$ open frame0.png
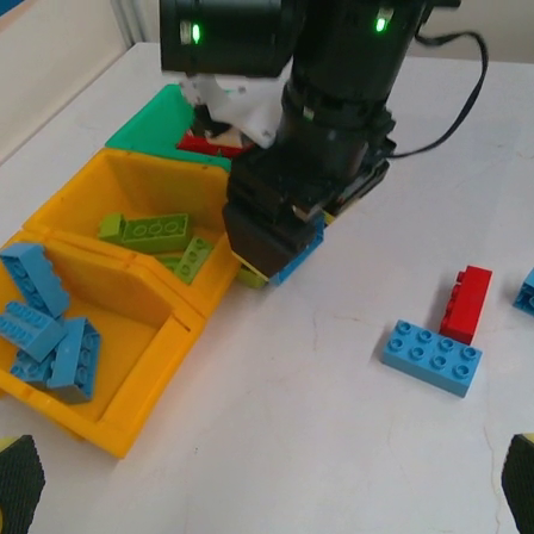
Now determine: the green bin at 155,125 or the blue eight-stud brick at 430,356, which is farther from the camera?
Probably the green bin.
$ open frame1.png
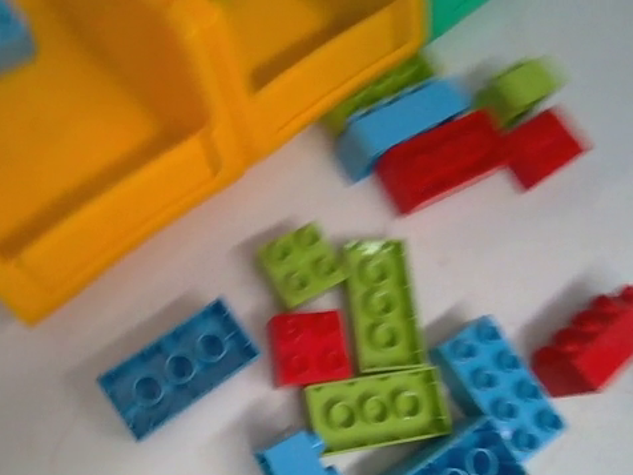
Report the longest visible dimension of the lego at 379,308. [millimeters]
I'd say 63 mm.
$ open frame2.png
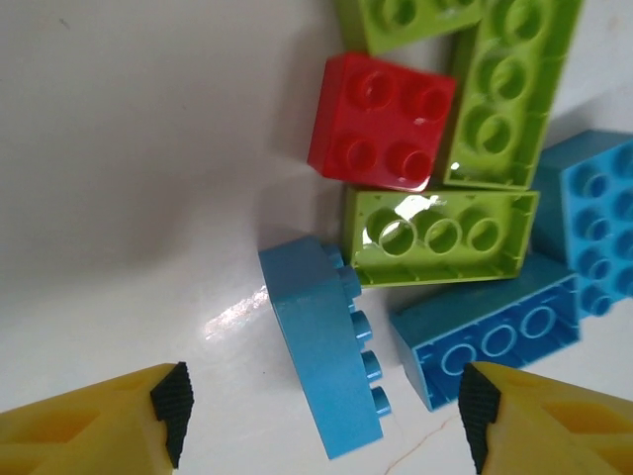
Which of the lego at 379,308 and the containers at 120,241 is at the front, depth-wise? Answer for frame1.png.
It looks like the containers is nearer.
